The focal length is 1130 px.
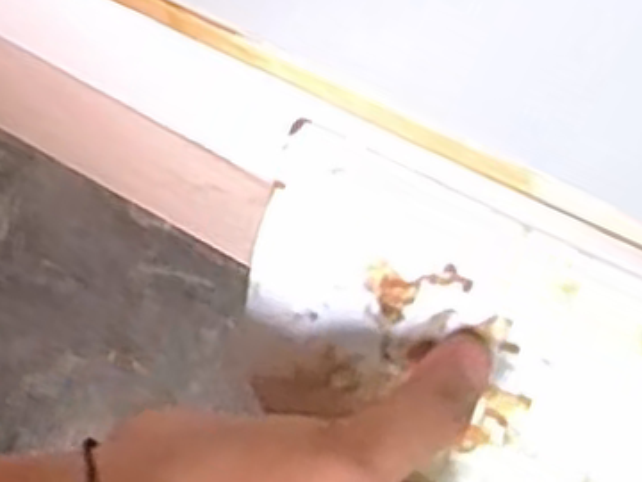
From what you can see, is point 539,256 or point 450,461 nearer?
point 539,256

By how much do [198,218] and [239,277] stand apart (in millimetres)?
62

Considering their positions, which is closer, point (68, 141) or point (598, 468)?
point (598, 468)

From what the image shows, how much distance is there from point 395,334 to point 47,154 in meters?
0.666

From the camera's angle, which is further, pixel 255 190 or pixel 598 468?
pixel 255 190

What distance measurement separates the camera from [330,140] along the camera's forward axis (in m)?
0.330

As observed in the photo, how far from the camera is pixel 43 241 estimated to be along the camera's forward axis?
3.069ft

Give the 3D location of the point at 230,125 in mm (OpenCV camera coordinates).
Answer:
(-56, -71, 701)

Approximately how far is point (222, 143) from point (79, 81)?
10.5 centimetres

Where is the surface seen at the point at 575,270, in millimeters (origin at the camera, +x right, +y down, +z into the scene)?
(71, 8, 319)

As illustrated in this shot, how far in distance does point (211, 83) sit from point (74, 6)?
0.324 ft

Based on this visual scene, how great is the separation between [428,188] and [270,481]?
0.094 m

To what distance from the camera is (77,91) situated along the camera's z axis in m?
0.763

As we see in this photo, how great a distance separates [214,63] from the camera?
2.254 feet

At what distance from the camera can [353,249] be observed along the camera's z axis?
34.3cm

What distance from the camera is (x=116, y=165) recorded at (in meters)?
0.907

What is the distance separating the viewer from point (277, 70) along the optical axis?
32.5 centimetres

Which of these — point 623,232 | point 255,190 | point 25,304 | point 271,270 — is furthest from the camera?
point 25,304

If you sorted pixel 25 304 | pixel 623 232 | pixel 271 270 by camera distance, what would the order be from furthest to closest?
pixel 25 304
pixel 271 270
pixel 623 232

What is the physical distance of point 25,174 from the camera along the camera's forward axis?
952 mm

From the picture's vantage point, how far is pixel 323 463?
0.314m

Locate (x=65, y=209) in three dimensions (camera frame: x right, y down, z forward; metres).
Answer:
(-0.216, -0.026, 0.946)

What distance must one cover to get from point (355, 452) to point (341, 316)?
5.5cm
